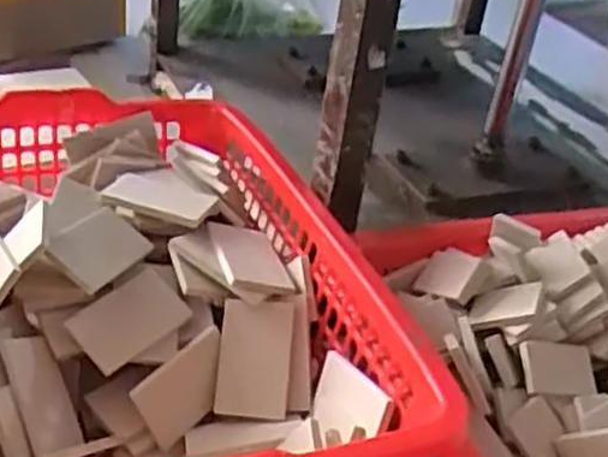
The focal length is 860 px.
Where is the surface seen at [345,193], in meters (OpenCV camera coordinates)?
(0.033, -0.029, 0.748)

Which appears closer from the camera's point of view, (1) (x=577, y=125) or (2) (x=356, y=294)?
(2) (x=356, y=294)

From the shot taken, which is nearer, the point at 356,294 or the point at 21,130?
the point at 356,294

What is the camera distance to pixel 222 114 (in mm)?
853

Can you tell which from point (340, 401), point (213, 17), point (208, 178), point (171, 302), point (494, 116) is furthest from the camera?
point (213, 17)

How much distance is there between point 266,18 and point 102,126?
52.7cm

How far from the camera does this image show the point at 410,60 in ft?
3.86

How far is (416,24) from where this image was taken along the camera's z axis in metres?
1.25

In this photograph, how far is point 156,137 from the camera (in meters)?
0.85

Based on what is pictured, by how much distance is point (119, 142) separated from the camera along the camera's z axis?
2.589ft

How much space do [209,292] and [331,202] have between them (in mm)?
143

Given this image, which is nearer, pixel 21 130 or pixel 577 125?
pixel 21 130

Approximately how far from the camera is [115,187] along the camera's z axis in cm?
72.8

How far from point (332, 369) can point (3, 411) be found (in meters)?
0.24

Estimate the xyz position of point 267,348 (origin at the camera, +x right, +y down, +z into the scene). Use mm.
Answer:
(-30, 96, 688)

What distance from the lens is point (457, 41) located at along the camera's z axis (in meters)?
1.32

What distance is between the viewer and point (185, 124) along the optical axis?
33.39 inches

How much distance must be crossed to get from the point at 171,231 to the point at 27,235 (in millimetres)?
119

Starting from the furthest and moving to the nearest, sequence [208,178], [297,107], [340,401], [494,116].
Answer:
1. [297,107]
2. [494,116]
3. [208,178]
4. [340,401]

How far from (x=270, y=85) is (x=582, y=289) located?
55.5 centimetres

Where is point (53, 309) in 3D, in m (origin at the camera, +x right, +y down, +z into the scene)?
(-0.194, 0.063, 0.648)

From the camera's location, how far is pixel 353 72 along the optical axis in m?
0.68

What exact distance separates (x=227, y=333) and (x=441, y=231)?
19.7 cm
